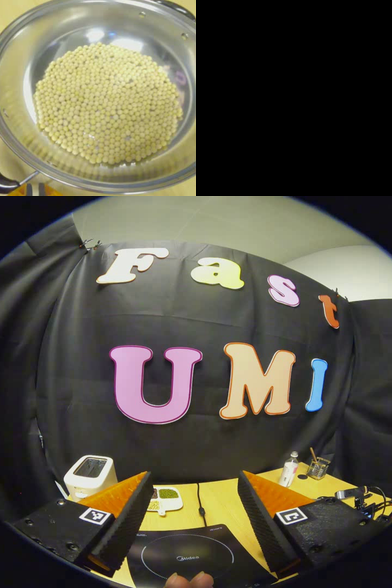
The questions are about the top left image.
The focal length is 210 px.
Nearer to camera: pixel 124,175, or pixel 120,124? pixel 124,175
Along the viewing direction, how far away is pixel 147,61 in centimeters? 28.1
Given pixel 133,85 and pixel 135,144, return the one closer to the camera. pixel 135,144
How far away does pixel 140,195 sit from the point where this was shot in centimeters? 19.3
How far off is pixel 9,109 from whoever took this picture in centimeters? 19.5
how far is it pixel 140,195 to pixel 135,144
I need it in centimeters. 6.4
